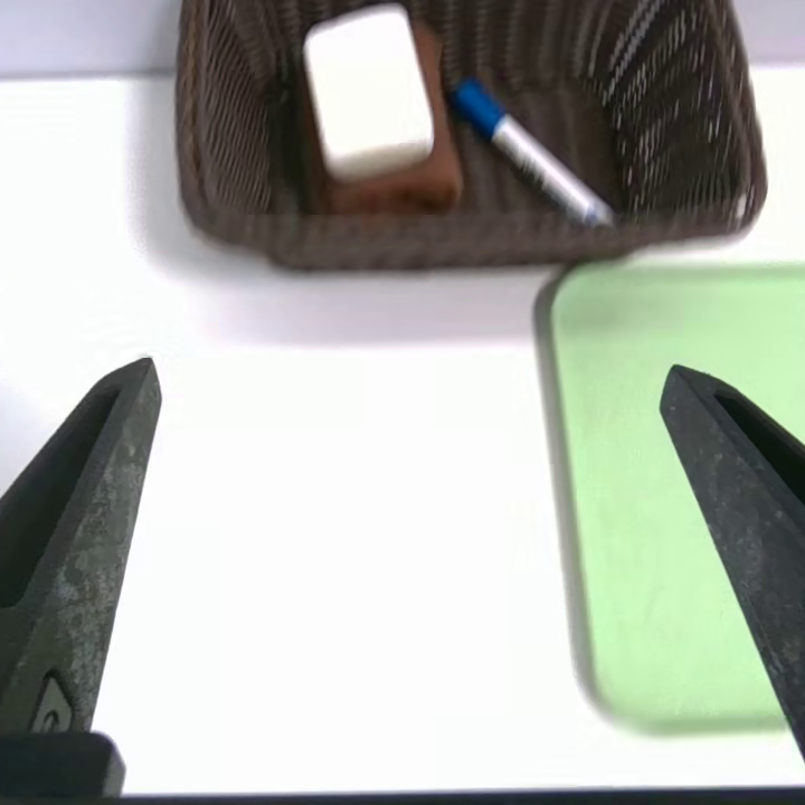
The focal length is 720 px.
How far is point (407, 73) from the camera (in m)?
0.40
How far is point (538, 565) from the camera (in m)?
0.40
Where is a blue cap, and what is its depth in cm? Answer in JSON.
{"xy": [474, 102], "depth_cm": 47.1}
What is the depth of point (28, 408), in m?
0.43
